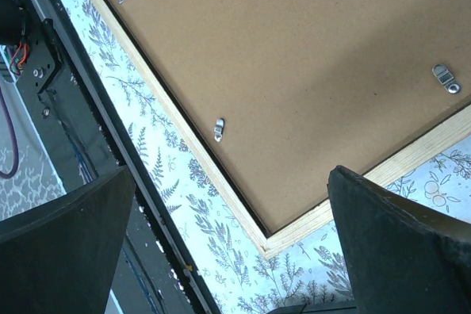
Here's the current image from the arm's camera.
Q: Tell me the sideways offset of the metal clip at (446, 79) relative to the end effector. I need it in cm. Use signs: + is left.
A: -14
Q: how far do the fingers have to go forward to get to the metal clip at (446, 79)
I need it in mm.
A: 89
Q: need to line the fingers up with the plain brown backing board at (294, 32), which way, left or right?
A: right
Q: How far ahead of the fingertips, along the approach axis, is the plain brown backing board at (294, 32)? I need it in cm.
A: 16
